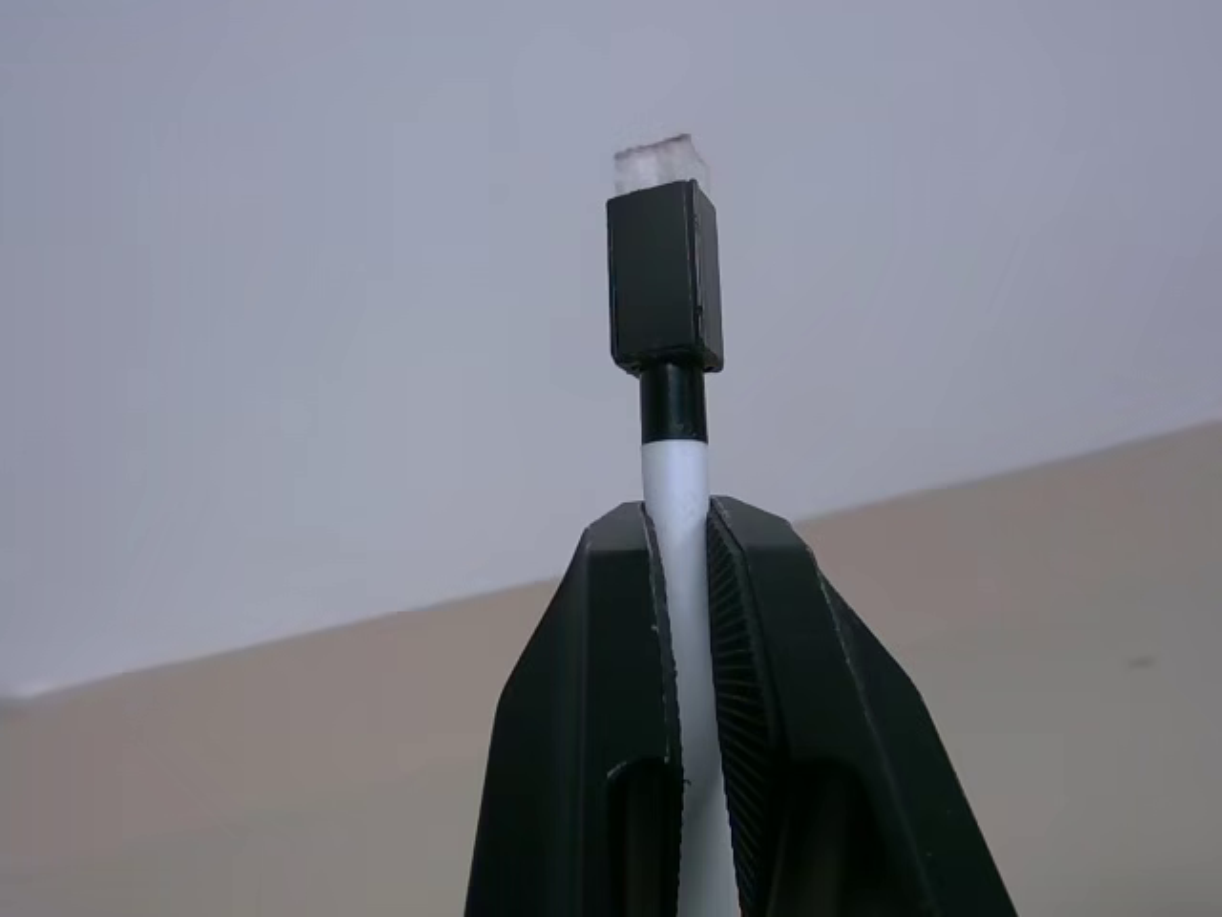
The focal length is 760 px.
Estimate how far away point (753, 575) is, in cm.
7.2
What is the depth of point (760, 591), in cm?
7.1
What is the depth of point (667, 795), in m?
0.06
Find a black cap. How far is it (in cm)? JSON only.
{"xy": [659, 228], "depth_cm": 10.6}
